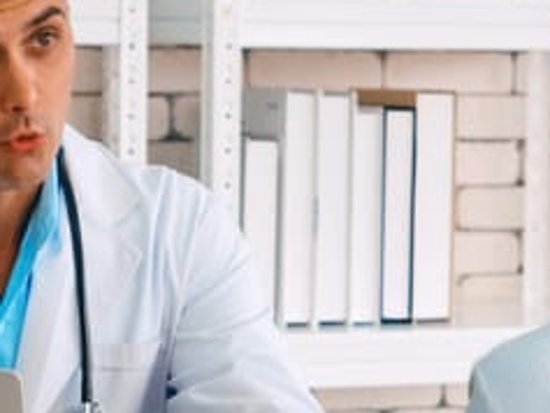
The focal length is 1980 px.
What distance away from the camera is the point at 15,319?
7.40 feet

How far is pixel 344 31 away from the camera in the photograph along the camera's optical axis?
2942 millimetres

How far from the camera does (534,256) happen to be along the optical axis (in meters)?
3.27

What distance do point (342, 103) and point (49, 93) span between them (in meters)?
0.82

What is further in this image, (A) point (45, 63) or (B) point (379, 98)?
(B) point (379, 98)

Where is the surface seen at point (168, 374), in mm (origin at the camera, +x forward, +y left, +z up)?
(2336, 126, -199)

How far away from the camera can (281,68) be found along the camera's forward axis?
10.9 feet

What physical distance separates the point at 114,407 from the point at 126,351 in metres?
0.07

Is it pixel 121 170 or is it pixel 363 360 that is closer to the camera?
pixel 121 170

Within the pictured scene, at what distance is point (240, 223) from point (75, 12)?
0.40m

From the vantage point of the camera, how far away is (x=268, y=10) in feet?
9.55

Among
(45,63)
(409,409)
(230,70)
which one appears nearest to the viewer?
(45,63)

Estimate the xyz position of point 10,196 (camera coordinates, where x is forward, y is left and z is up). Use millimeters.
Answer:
(2284, 305, 12)

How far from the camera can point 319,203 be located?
295 centimetres

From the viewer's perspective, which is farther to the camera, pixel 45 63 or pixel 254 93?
pixel 254 93

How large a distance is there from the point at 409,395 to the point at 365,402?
8cm

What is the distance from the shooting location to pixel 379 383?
2988 millimetres

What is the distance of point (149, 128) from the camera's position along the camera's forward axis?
10.7 feet

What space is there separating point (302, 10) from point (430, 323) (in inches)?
20.7

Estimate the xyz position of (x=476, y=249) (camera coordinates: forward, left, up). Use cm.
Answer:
(346, -35, -8)

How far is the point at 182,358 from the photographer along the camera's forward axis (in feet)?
7.54

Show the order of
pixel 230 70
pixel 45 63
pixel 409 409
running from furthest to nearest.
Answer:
pixel 409 409
pixel 230 70
pixel 45 63

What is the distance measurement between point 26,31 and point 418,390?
1441 millimetres
